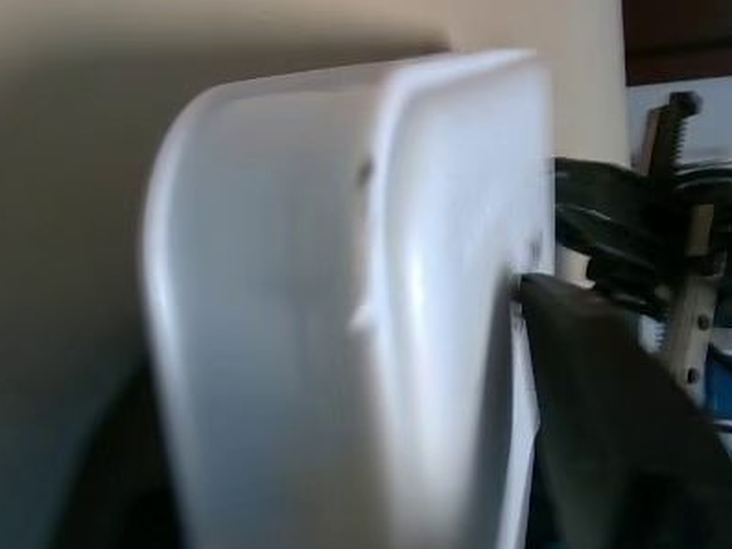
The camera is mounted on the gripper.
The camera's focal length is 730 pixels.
I'd like to know the distance between the point at (624, 268) and the point at (50, 218). Use mm. Digits only. -> 240
I'd like to know the distance between the point at (23, 525) and the point at (10, 129). Use mm. Digits only. -> 52
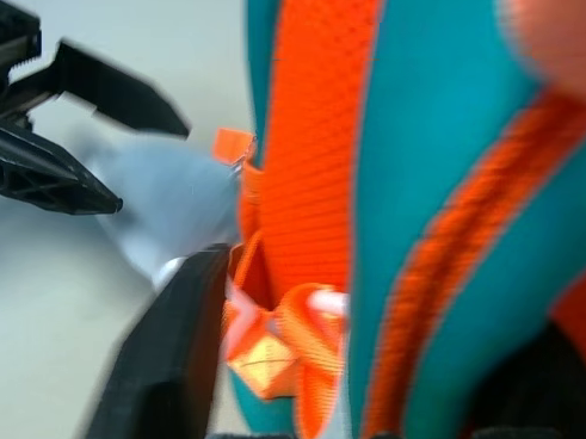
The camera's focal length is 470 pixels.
I'd like to know the distance between the point at (25, 309) and the point at (78, 237). Use mm. Digits only. -> 52
I'd like to know the distance between the point at (524, 376) and the point at (139, 405). Use mm. Digits only. -> 67
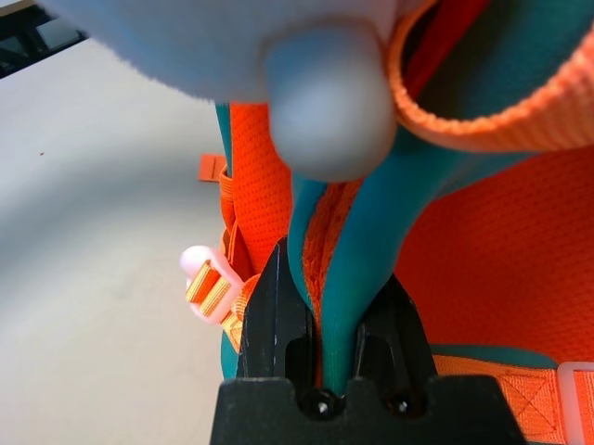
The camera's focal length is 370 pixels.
I'd like to know the distance between the point at (122, 321) and the point at (192, 212). Use mm. Digits only. -> 104
I'd like to know the distance between the point at (183, 166) and the point at (210, 274). Use mm. Digits only. -> 227
